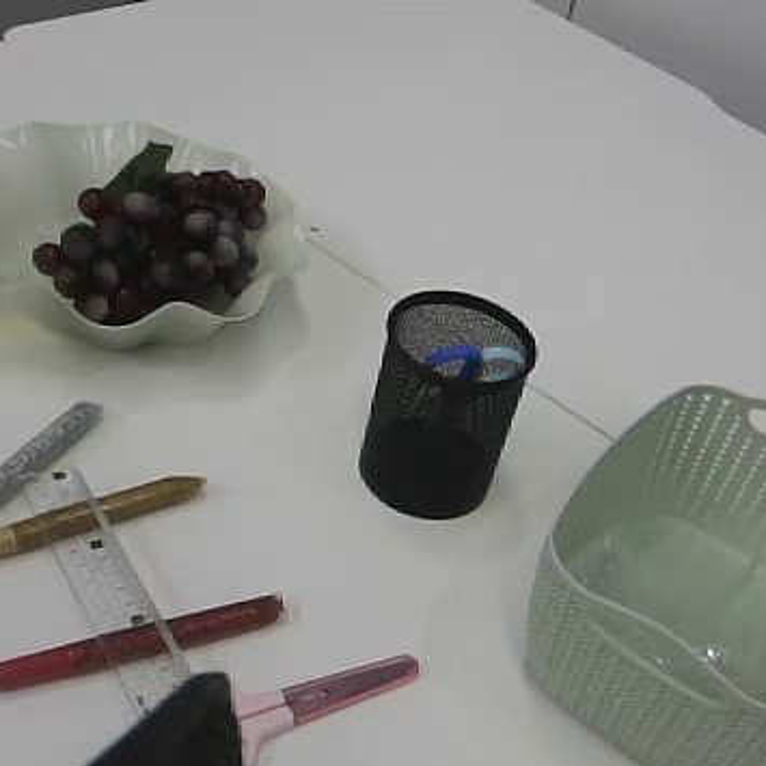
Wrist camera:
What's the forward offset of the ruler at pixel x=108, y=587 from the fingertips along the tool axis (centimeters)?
34 cm
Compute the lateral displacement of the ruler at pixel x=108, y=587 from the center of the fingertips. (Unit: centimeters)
18 cm to the left
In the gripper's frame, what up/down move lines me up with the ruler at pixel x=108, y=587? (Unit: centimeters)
18 cm down
